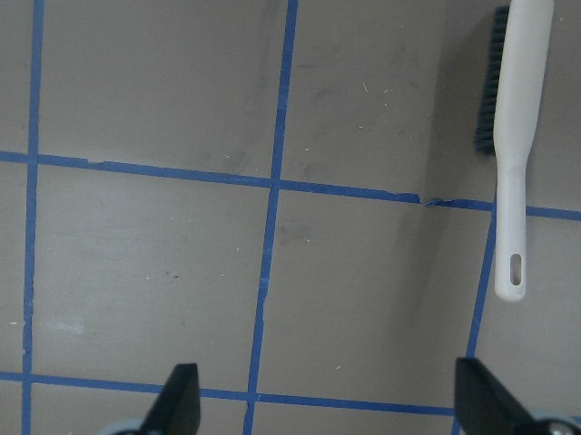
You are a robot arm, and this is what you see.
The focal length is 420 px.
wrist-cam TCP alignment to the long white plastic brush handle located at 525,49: 190 millimeters to the right and 184 millimeters up.
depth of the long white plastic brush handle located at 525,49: 367 millimeters.
